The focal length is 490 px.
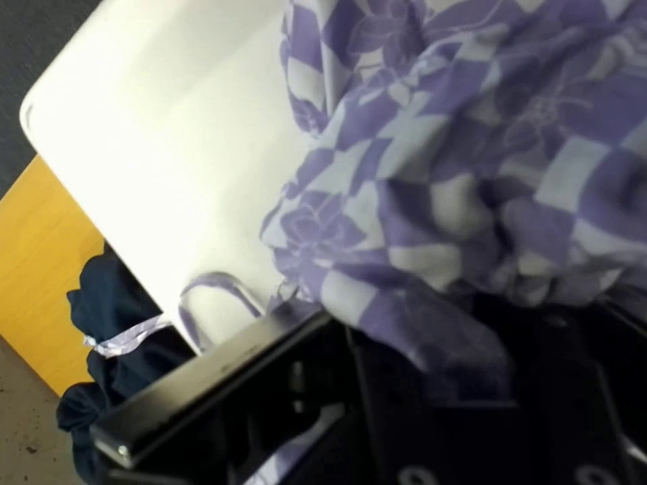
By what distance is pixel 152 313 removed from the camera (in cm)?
34.5

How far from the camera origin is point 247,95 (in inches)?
6.93

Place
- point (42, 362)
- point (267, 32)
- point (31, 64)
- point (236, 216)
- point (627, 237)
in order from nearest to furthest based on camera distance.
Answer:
point (627, 237) → point (267, 32) → point (236, 216) → point (42, 362) → point (31, 64)

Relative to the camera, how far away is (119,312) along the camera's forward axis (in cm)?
34.1

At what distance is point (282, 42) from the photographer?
6.25 inches

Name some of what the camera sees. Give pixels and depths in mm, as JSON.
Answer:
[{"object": "long checked strap", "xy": [133, 338], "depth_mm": 339}]

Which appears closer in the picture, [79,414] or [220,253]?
[220,253]

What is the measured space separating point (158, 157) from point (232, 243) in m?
0.04

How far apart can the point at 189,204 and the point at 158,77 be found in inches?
1.93

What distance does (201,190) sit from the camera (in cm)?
19.2

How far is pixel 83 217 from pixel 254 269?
29.5 centimetres

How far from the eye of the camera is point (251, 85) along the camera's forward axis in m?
0.17

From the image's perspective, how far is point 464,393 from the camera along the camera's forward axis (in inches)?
3.83

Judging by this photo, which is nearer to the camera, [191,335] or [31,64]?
[191,335]

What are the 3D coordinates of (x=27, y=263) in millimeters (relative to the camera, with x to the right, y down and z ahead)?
(-292, 21, 477)

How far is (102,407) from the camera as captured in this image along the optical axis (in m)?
0.40

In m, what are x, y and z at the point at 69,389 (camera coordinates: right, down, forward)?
(-0.218, 0.126, 0.415)

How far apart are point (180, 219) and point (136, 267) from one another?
37mm
